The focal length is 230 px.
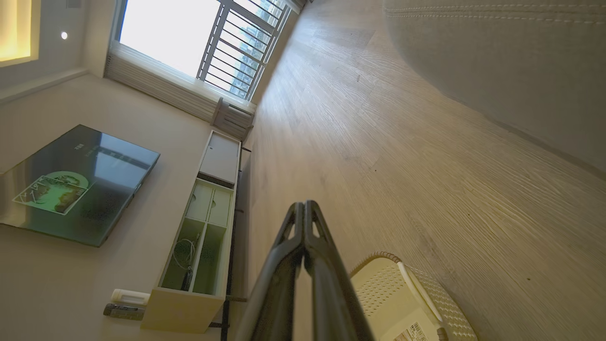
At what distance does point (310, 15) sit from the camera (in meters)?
2.445

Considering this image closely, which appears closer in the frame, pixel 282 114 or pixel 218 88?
pixel 282 114

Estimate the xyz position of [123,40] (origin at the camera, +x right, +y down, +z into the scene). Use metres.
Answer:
(-2.736, -1.972, 3.479)

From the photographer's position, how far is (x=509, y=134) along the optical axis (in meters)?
0.445

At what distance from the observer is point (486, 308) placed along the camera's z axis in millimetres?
389

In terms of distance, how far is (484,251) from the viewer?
42.2 centimetres

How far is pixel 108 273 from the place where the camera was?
1.411 meters

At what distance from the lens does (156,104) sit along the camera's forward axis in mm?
3274

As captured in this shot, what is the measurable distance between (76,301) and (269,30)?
3729mm

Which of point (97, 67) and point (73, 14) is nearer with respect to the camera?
point (73, 14)

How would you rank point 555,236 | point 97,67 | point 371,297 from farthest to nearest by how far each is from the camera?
point 97,67, point 371,297, point 555,236

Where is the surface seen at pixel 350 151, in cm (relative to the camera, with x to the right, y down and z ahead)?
(19.5, -7.3, 93.6)

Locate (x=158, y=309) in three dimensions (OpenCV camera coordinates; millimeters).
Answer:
(-724, 704, 1156)

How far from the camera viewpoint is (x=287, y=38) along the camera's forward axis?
335.5 cm

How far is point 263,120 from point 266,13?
1.828 meters

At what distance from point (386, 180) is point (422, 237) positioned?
0.686 feet

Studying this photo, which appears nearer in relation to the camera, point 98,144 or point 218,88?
point 98,144

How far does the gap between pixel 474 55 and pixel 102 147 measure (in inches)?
104.62

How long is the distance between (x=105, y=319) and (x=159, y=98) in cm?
299.5

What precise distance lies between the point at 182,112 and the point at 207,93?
476mm

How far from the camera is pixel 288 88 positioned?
225.1 centimetres

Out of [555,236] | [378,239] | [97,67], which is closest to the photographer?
[555,236]

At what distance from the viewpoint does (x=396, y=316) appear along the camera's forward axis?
0.476 m
